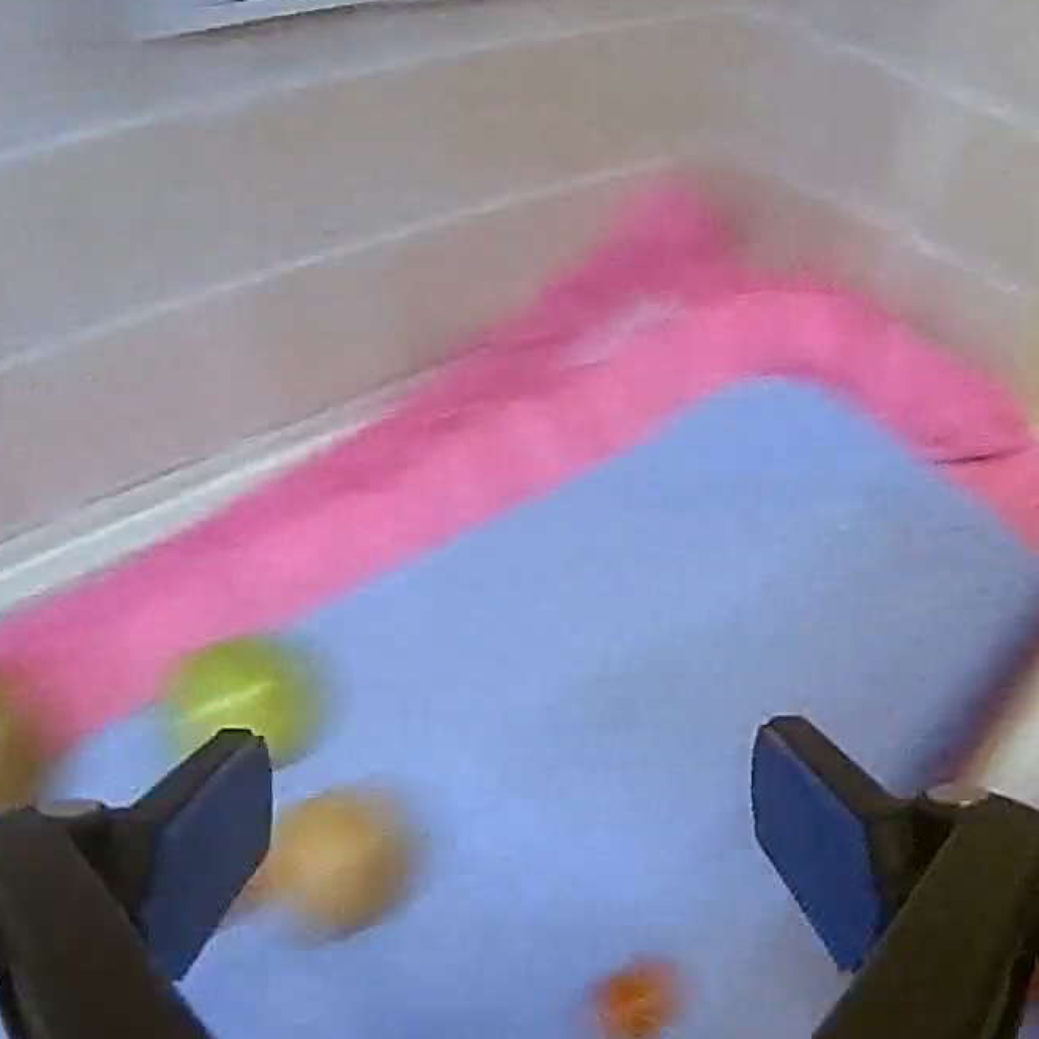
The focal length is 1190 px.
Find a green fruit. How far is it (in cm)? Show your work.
Pixel: (245, 698)
Endpoints: (166, 685), (323, 707)
Apparent size = √((323 - 166)² + (707 - 685)²) = 159 px
Actual size ≈ 5.4 cm
Depth = focal length × actual size / apparent size = 1190 × 5.4 / 159 = 40.4 cm
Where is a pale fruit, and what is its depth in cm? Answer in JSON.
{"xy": [345, 861], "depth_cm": 33.0}
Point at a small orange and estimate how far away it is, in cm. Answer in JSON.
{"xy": [637, 1003], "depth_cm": 31.4}
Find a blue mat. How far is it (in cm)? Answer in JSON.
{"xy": [605, 624], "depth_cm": 45.5}
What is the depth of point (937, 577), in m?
0.486
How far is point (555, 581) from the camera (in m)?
0.471
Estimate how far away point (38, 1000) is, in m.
0.066
